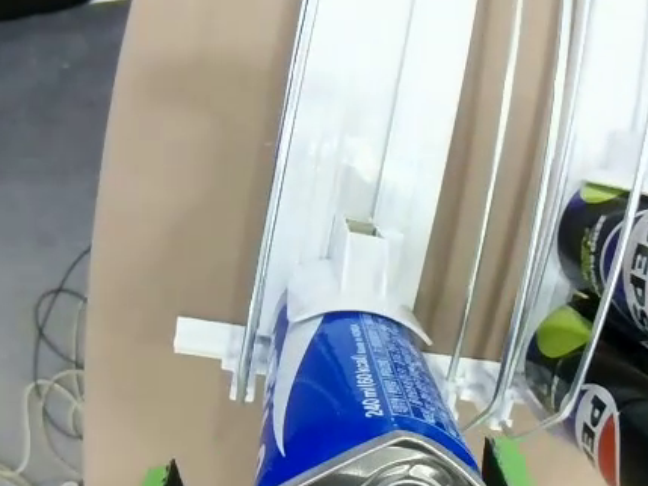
- Please determine how far apart the spot at pixel <135, 394> and the spot at pixel <266, 252> are. (Unit: centimeters) A rough figure will do. Just the number.
= 10
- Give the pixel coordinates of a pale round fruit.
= no pale round fruit in this image
- How far is the spot at pixel <462, 221> from me, looking through this camera in centimeters? A rough figure will do. Just the number.
= 24
